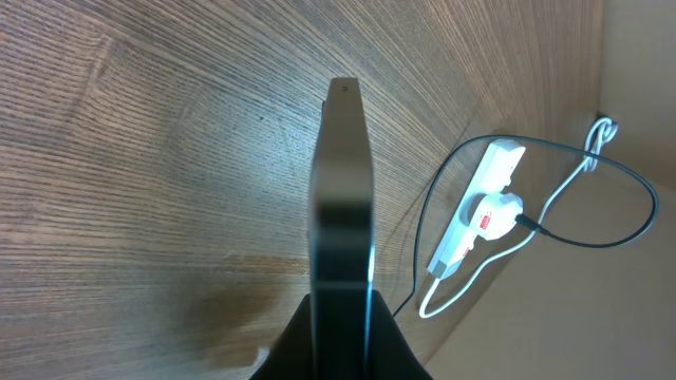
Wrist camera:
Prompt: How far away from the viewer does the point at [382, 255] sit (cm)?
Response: 37.3 centimeters.

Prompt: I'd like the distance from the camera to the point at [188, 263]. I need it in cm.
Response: 20.5 centimeters.

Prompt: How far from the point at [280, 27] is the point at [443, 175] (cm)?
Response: 24.9 centimeters.

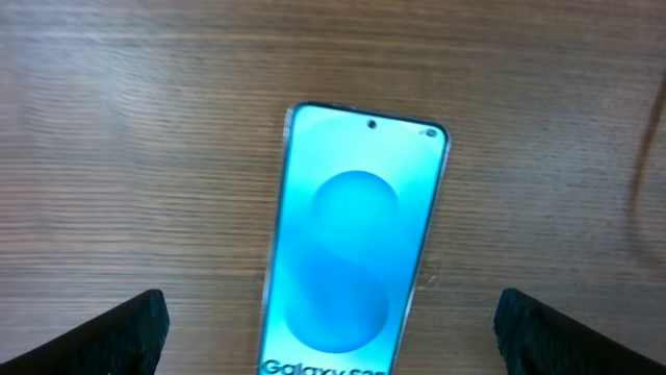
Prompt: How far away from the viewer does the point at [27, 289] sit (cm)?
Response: 16.5 centimeters.

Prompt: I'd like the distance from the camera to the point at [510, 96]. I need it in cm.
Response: 15.8 centimeters.

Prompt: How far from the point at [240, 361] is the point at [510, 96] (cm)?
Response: 19.4 centimeters.

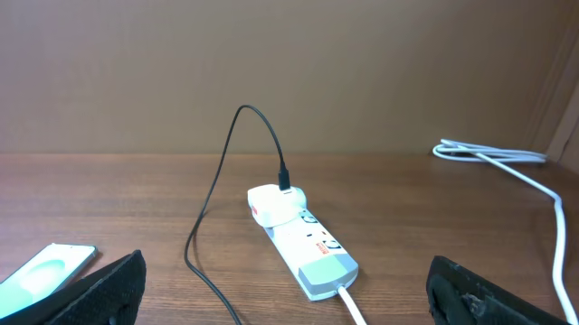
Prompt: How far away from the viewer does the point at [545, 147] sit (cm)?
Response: 65.6 centimeters.

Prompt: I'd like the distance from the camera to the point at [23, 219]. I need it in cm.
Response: 43.2 centimeters.

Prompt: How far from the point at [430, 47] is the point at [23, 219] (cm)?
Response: 75.1 centimeters.

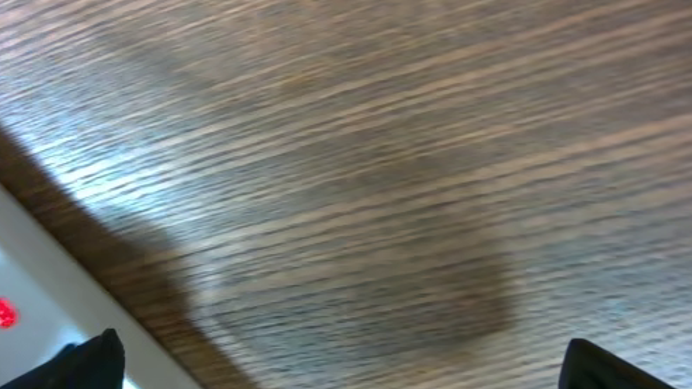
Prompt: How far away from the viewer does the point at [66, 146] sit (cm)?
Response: 12.0 centimeters.

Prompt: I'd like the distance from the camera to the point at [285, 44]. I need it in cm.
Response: 11.3 centimeters.

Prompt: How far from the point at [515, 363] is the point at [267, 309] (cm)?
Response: 6.5 centimeters.

